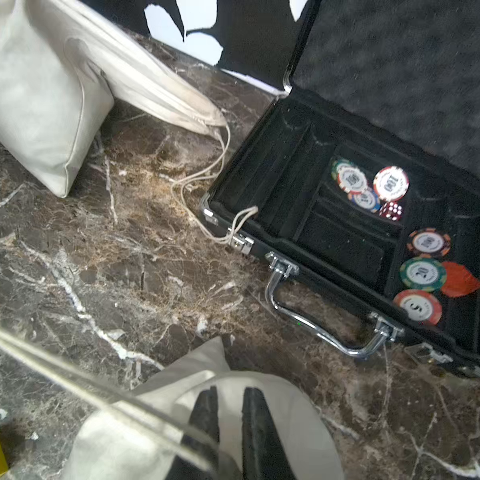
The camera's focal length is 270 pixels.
the drawstring at 201,175 lateral side relative to the gripper:
left
Up or down in image to aim the fingers at the bag at 46,61:
up
in-plane offset from the tool axis to the black case at 436,89 (inches; use signs: + is left and down):
(-9, -4)
forward gripper travel left to the black case at 436,89 (inches):
11
sideways move to the bag at 46,61 (inches; count left as positive):
+6
TCP to the drawstring at 201,175 along tool axis (inches):
10
gripper advance to level with the bag at 46,61 (inches):
8
